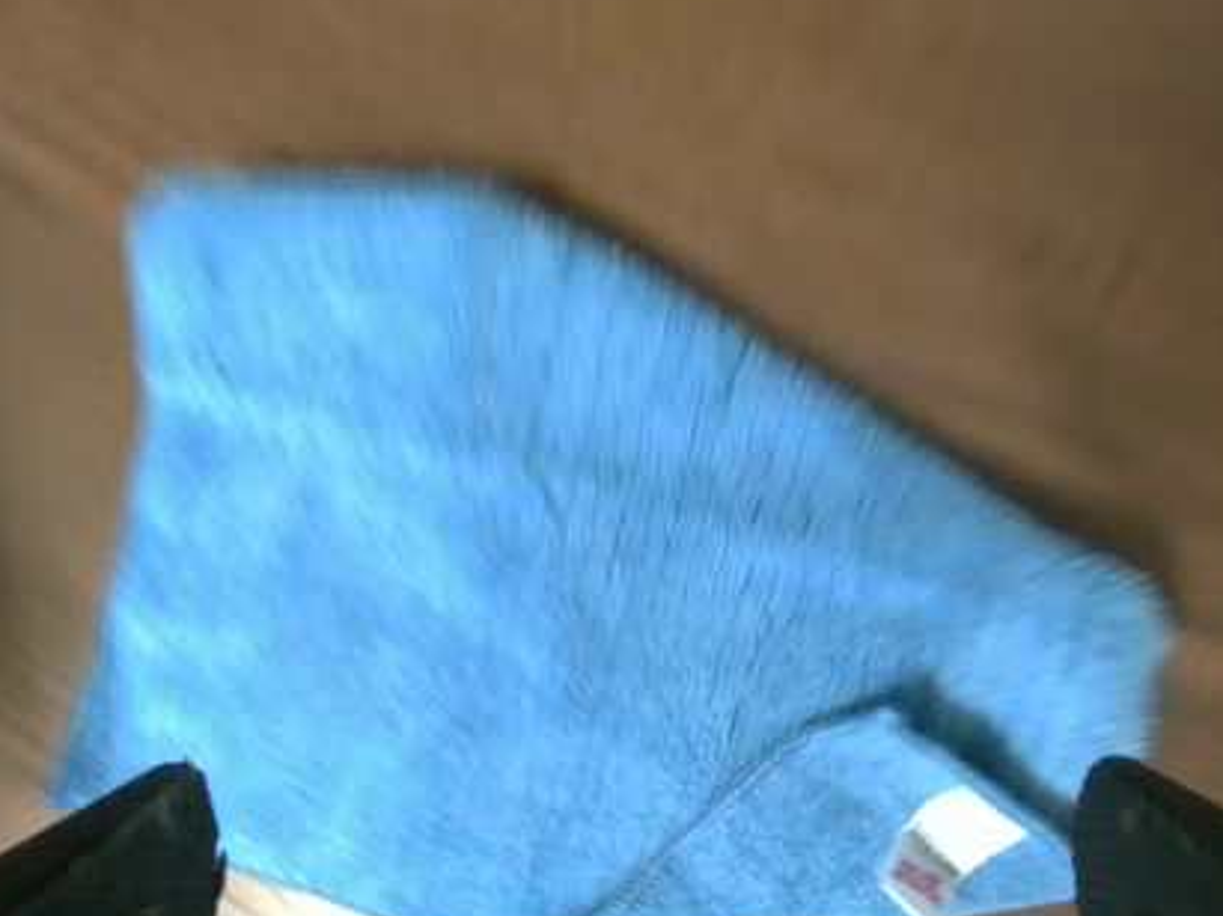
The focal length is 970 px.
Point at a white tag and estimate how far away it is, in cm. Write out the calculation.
Pixel: (959, 831)
Endpoints: (905, 906), (987, 803)
Span in the image = √((987 − 905)² + (906 − 803)²) = 132 px
True span ≈ 3.5 cm
Distance from the camera = focal length × true span / span in the image = 970 × 3.5 / 132 = 25.7 cm
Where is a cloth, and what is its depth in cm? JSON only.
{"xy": [575, 623], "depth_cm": 27.7}
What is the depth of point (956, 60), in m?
0.257
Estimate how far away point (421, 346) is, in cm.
27.6
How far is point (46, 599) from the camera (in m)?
0.321
